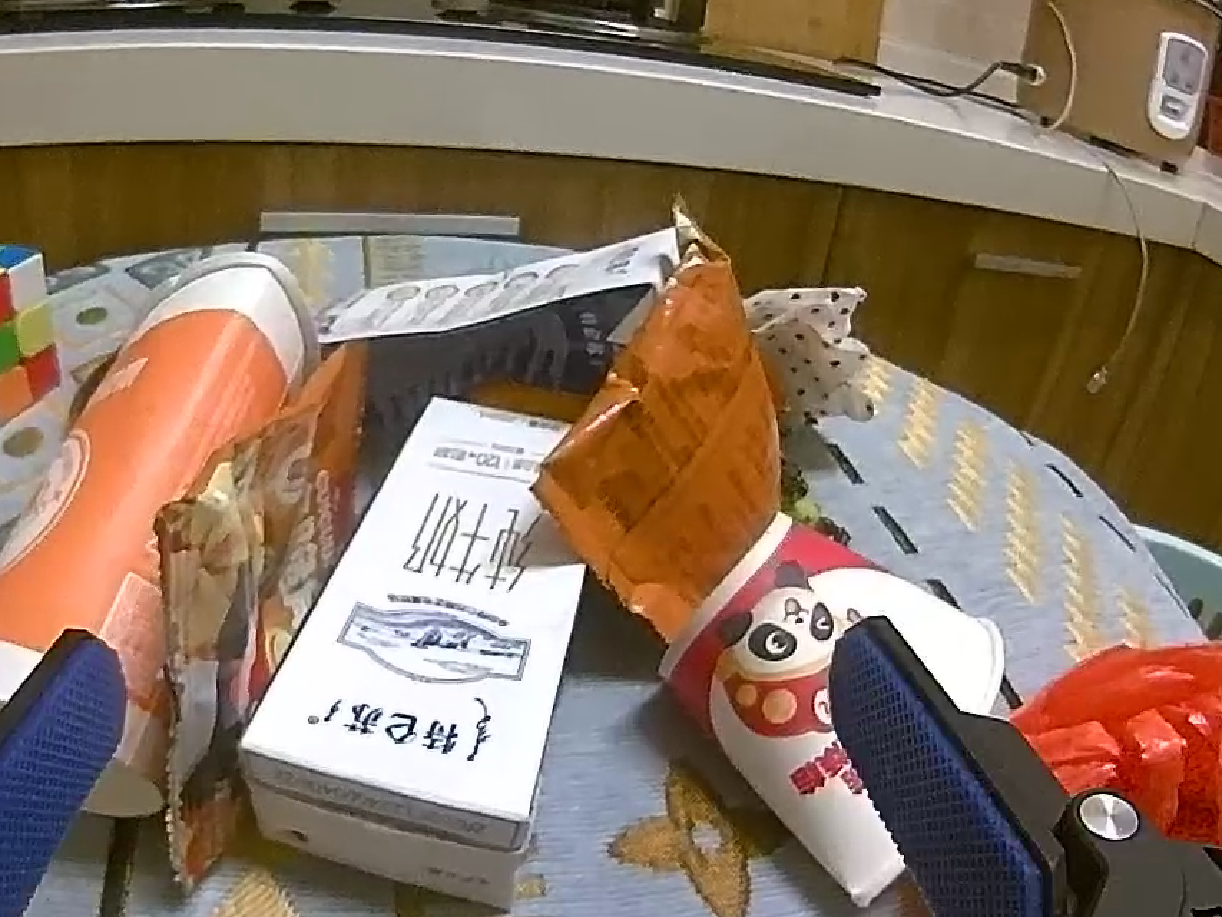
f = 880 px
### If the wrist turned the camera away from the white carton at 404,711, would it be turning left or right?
Right

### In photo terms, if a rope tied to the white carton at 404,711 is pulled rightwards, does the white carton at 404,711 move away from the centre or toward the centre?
Toward the centre

